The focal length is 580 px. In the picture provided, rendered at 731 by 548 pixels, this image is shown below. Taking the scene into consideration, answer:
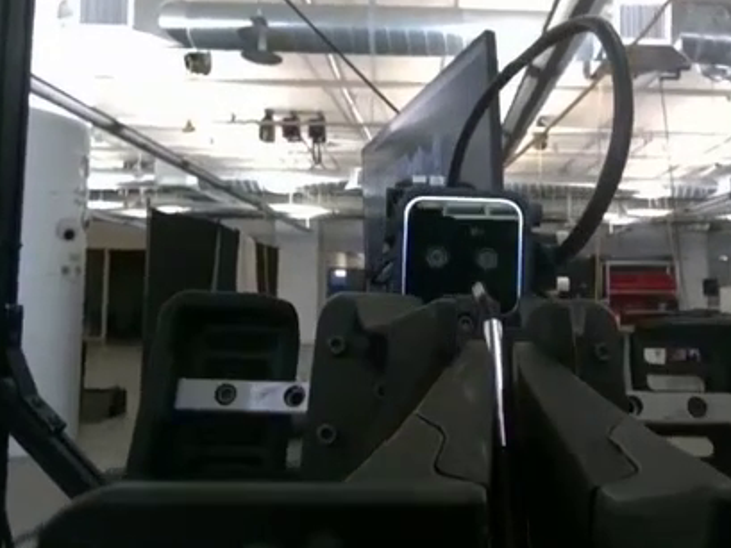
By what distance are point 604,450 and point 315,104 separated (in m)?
5.182

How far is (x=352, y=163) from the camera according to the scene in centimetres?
528.1

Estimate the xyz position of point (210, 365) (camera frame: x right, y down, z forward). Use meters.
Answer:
(-0.048, 0.029, 0.192)

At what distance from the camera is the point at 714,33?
3419 mm

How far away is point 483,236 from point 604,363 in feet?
0.225

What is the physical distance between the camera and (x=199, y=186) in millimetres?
5364

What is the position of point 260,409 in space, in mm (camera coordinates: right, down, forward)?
(-31, 41, 181)

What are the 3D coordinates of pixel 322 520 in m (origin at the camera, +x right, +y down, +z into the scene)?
(-0.002, 0.015, 0.036)

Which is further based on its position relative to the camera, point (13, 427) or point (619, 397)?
point (13, 427)

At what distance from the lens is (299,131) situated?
517.2cm

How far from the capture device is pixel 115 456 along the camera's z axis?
3797 mm

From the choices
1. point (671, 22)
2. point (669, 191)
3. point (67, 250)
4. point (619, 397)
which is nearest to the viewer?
point (619, 397)

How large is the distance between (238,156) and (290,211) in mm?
667

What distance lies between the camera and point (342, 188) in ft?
17.330

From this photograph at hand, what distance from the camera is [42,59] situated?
13.495ft

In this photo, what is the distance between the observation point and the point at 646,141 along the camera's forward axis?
4.818 m

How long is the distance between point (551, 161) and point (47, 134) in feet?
12.493

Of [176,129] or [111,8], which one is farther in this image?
[176,129]

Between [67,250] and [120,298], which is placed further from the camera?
[120,298]

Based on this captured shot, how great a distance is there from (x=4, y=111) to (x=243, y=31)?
11.034 feet

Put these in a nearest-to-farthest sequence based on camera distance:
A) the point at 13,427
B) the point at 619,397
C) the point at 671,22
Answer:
the point at 619,397 → the point at 13,427 → the point at 671,22

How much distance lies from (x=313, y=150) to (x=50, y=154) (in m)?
2.046

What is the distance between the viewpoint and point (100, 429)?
440.9cm
